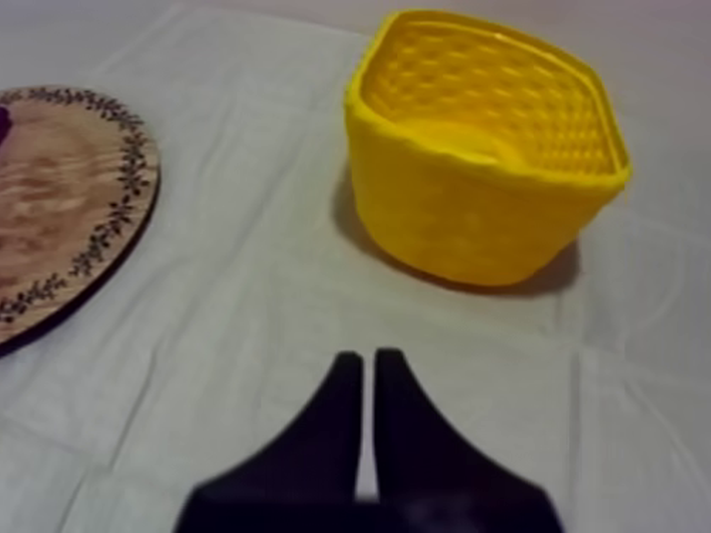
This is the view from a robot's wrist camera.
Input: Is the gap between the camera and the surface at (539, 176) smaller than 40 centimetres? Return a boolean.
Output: true
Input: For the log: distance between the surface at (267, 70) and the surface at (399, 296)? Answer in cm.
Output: About 29.5 centimetres, straight-line.
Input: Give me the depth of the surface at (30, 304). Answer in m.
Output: 0.287 metres or so.
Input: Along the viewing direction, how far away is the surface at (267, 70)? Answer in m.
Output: I'd say 0.515 metres.
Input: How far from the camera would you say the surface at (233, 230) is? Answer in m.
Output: Its depth is about 0.364 metres.
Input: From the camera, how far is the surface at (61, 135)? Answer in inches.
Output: Roughly 16.0 inches from the viewpoint.
